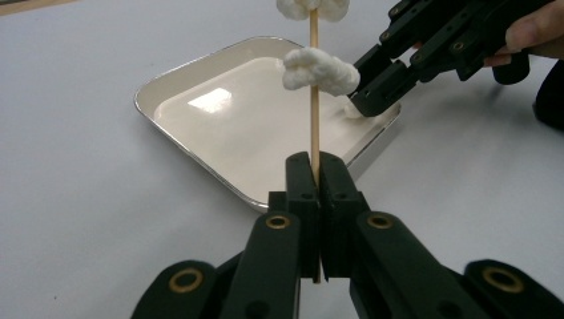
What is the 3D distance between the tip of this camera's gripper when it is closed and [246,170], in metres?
0.072

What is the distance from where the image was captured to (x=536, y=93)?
271 millimetres

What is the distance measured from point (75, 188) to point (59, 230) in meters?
0.027

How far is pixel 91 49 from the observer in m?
0.263

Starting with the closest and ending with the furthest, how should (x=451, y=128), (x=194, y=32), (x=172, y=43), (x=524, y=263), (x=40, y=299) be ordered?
(x=40, y=299), (x=524, y=263), (x=451, y=128), (x=172, y=43), (x=194, y=32)

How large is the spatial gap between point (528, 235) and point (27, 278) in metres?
0.256

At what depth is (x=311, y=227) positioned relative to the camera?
0.258 feet

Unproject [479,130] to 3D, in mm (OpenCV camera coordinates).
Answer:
(157, -22, 225)

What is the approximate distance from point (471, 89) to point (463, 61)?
12.7 centimetres

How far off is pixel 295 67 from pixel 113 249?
0.397 feet

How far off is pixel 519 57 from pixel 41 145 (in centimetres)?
34.5

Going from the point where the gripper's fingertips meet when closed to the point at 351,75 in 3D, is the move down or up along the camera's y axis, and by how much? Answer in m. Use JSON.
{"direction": "up", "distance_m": 0.040}

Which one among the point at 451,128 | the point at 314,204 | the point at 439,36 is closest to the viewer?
the point at 314,204

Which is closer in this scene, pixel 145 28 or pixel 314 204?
pixel 314 204

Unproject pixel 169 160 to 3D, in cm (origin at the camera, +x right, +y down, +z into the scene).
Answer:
(-7.0, 0.1, 18.0)

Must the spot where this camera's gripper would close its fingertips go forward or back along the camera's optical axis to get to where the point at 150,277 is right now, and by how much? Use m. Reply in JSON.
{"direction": "forward", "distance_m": 0.019}

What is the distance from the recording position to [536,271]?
0.485 feet

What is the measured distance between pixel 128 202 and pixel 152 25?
231 millimetres

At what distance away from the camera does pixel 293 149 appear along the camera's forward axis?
192 millimetres

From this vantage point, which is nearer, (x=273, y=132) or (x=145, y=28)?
(x=273, y=132)

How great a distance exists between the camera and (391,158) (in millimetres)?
196

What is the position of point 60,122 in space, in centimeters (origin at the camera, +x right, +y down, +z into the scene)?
(-15.0, -2.5, 19.5)

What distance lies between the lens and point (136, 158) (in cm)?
17.9

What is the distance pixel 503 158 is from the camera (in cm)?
20.5

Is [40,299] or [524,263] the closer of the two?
[40,299]

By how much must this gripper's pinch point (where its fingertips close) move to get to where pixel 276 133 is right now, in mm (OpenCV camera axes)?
(-14, -24, 89)

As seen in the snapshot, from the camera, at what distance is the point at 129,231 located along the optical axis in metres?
0.145
